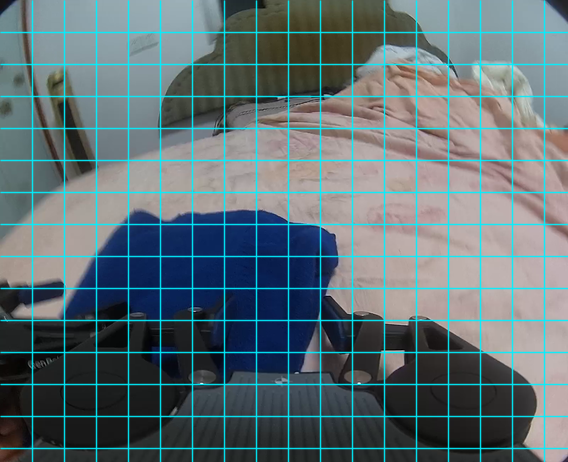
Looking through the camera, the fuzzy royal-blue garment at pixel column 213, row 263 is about 19 cm away.
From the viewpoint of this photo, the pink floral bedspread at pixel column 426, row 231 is 22 cm away.
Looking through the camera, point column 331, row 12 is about 108 cm away.
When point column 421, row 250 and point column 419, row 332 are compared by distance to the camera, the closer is point column 419, row 332.
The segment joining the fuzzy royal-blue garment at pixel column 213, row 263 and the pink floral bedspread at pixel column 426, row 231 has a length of 19 cm.
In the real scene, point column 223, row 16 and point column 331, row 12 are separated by 61 cm, point to point.
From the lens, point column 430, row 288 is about 17 cm away.
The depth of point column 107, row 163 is 128 cm.
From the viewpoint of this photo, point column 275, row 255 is 18 cm away.
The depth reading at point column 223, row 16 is 105 cm.
